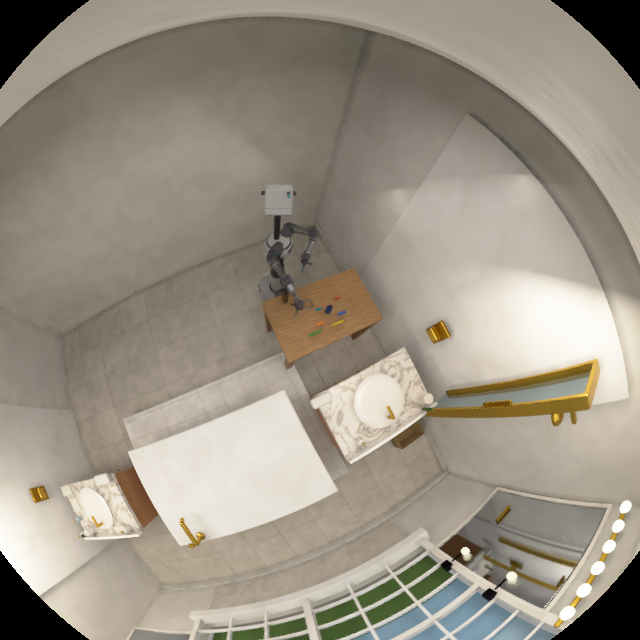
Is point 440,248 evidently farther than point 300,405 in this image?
No

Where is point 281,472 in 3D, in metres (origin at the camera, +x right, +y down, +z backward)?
(-0.335, 1.325, -1.755)

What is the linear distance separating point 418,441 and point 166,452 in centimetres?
292.0

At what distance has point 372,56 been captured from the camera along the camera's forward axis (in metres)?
1.046

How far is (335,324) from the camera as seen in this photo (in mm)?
2129

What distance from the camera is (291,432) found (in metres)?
1.891

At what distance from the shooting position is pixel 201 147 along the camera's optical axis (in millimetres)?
1482

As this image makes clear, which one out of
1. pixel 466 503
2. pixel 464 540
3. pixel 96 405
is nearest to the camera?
pixel 464 540

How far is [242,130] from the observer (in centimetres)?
152.5

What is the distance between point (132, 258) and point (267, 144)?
1.971 meters

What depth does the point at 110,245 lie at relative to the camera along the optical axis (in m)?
1.748

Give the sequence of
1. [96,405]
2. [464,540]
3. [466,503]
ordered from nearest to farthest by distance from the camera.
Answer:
[464,540] < [466,503] < [96,405]

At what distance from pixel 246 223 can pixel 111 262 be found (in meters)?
1.763

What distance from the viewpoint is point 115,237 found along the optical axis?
171.7 cm

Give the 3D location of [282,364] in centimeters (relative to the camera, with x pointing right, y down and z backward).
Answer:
(-40.3, 47.8, -250.4)

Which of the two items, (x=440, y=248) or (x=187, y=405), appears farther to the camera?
(x=187, y=405)

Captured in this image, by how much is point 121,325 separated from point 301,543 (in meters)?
3.675

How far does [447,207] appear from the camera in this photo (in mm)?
1346

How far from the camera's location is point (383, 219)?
208.5cm

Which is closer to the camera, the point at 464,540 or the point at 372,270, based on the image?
the point at 464,540

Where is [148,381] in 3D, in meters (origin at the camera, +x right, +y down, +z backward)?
(-2.112, 0.757, -2.330)

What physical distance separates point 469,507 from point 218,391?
9.893 ft

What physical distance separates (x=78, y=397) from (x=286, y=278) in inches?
136.34
